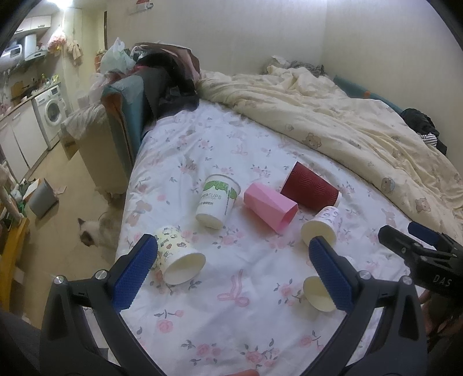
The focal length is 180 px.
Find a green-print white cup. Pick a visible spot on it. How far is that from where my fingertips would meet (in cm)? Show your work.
Where the fingertips would meet: pixel (232, 232), depth ≈ 13.1 cm
Green-print white cup: pixel (220, 191), depth ≈ 30.4 cm
Forward = object depth − fingertip depth = 30.4 − 13.1 = 17.3 cm
Right of the fingertips ≈ -2.0 cm
Down from the fingertips ≈ -2.6 cm
Distance = √(forward² + right² + down²) = √(17.3² + (-2.0)² + (-2.6)²) = 17.6 cm
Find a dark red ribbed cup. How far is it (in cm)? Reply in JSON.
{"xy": [304, 187], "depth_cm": 34.0}
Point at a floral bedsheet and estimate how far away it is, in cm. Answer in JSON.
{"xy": [245, 313], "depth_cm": 20.7}
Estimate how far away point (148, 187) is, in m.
0.358
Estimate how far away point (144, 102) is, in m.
0.499
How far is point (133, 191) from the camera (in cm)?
35.7
